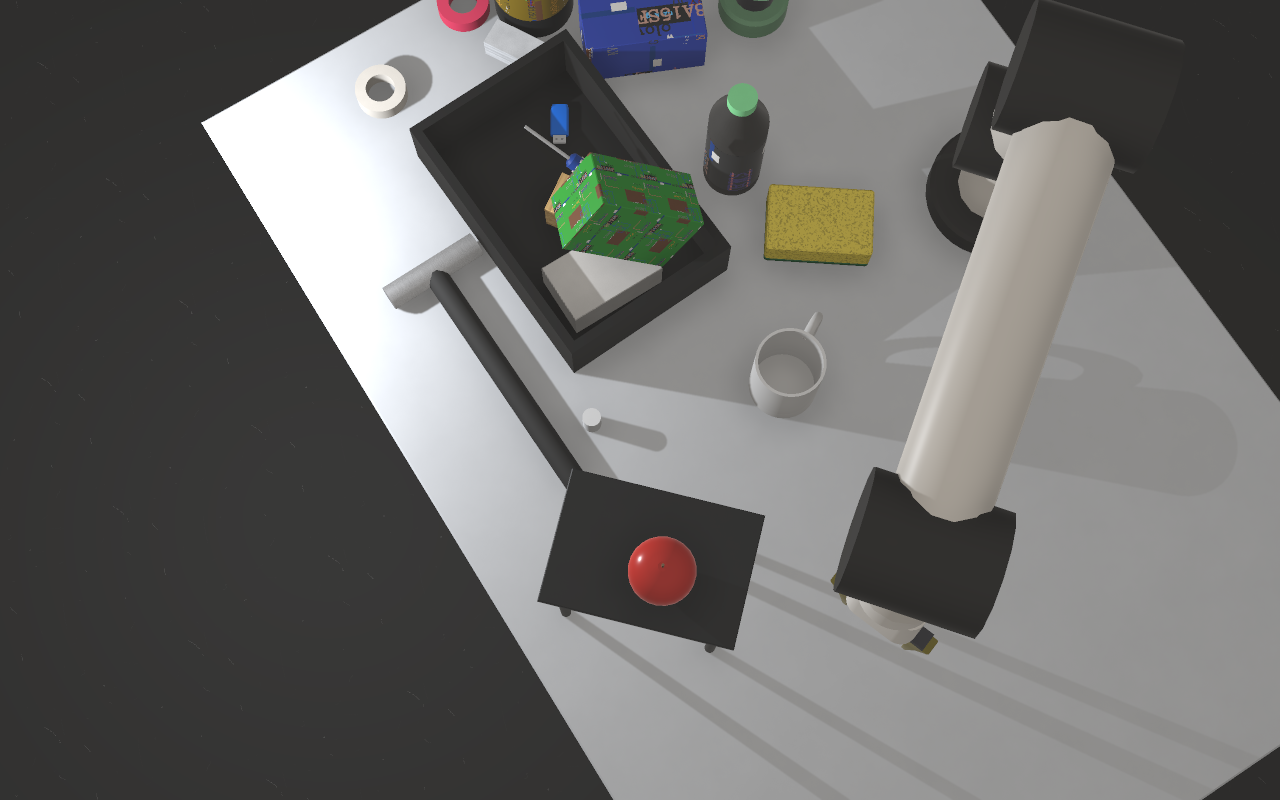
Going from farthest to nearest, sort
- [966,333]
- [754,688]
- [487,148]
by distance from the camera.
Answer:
[487,148], [754,688], [966,333]

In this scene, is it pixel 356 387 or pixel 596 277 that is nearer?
pixel 596 277

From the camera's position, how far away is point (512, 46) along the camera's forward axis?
5.958 feet

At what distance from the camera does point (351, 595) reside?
2.485 metres

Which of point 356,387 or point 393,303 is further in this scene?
point 356,387

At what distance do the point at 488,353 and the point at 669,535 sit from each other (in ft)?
1.013

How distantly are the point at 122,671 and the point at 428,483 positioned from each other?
0.964 metres

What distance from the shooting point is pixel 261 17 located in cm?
271.6

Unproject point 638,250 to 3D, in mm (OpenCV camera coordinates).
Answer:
(-2, -153, 1698)

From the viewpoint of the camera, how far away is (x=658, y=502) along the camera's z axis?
1568 millimetres

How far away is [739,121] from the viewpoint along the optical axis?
1.653 meters

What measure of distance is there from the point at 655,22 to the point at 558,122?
0.496ft

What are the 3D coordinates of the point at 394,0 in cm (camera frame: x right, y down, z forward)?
(-40.3, -65.6, 272.5)

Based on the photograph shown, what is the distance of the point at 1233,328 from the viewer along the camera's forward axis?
259.7 cm

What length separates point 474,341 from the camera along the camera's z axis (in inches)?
68.44

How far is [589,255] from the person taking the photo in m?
1.735

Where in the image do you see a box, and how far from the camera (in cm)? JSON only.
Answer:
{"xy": [596, 285], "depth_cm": 172.7}

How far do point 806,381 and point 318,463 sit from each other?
1.035 m
